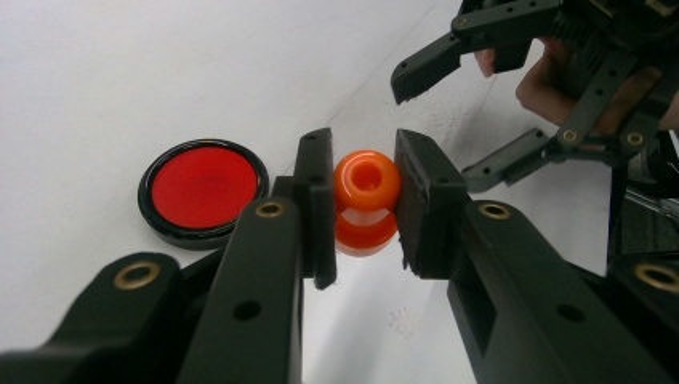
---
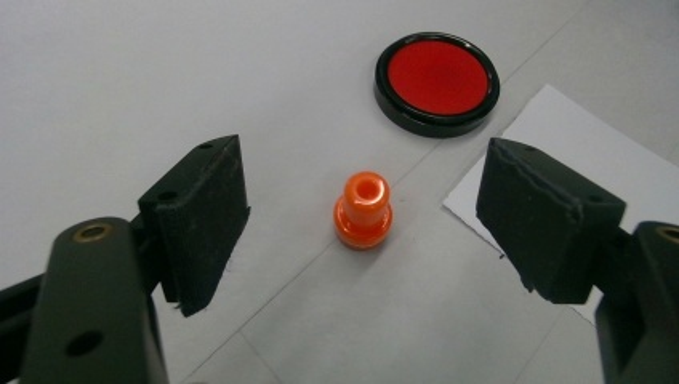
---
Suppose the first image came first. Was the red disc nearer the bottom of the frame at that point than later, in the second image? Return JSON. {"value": "yes"}
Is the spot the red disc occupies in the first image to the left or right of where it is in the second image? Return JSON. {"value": "left"}
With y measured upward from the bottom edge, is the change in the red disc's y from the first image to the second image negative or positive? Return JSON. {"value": "positive"}
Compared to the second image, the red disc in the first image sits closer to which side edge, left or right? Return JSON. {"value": "left"}
